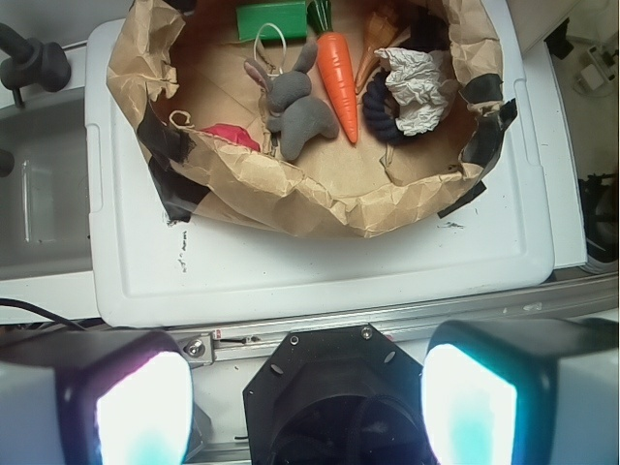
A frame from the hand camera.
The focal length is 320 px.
<question>Could you estimate how far the point at [181, 264] is from the camera, in cm? Round it. Reply in plain English.</question>
<answer>28 centimeters or so.</answer>
<question>Give me the range from the camera to the point at [317, 210]. Report lengths in cm. Round it. Reply in plain English.</question>
<answer>The point at [317, 210] sits about 18 centimeters away.</answer>
<question>Need depth of the point at [147, 34] from the camera. Report lengths in cm. Round it. Reply in plain English.</question>
<answer>The point at [147, 34] sits about 19 centimeters away.</answer>
<question>distance the point at [503, 281] and the point at [211, 91]
Report lengths in cm. Round it. Reply in plain English.</question>
<answer>About 31 centimeters.</answer>
<question>Estimate the distance that separates the point at [89, 133] and the point at [147, 34]. Report lengths in cm. Round it. Reply in plain English.</question>
<answer>approx 14 centimeters</answer>
<question>Need depth of the point at [503, 281] from the camera. Report lengths in cm. Round it. Reply in plain English.</question>
<answer>27 centimeters.</answer>
<question>Where along the depth axis is the point at [211, 91], counting from the camera, in cm? Round it. Reply in plain English.</question>
<answer>Around 29 centimeters.</answer>
<question>Give me the range from the camera to the point at [121, 303]. Report lengths in cm. Round it. Reply in plain English.</question>
<answer>Depth: 27 centimeters.</answer>
